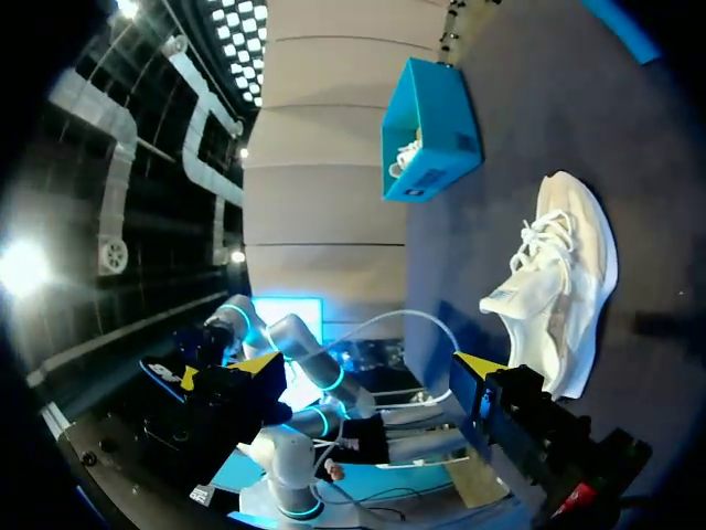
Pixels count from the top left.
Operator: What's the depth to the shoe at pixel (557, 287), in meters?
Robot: Around 0.16 m.
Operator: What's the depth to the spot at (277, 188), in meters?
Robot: Around 1.73 m.
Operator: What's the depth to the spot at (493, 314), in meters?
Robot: Around 0.40 m.
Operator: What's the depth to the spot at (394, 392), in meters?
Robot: Around 2.02 m.
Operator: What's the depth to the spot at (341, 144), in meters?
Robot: Around 1.74 m.
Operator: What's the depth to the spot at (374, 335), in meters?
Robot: Around 2.25 m.
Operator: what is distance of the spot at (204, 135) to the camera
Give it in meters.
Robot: Around 3.74 m.
